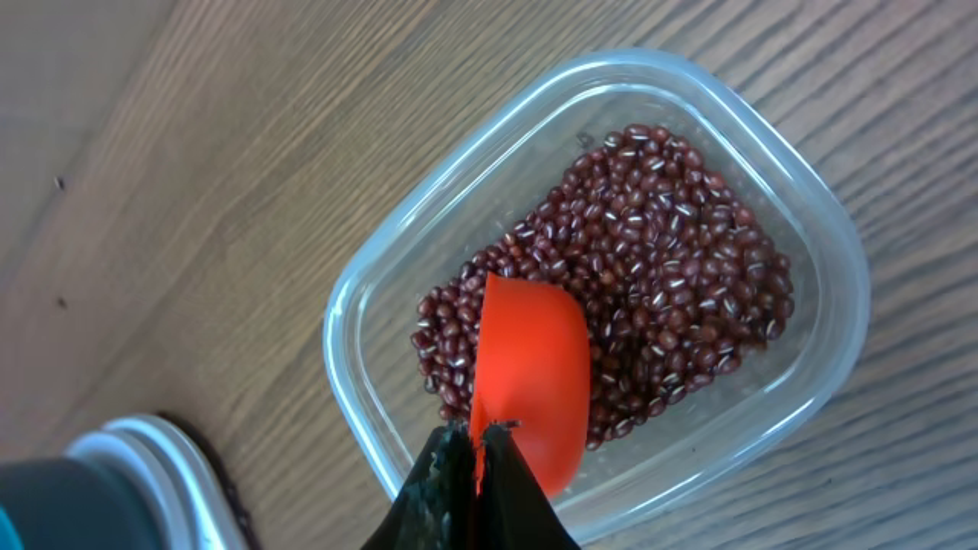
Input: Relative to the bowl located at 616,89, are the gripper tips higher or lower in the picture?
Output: The gripper tips are lower in the picture.
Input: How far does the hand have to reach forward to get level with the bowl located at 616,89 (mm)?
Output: Roughly 80 mm ahead of the tips.
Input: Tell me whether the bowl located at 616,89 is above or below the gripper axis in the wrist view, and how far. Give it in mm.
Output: That's 60 mm up, gripper frame.
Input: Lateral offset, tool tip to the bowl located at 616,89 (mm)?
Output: Roughly 37 mm to the right.
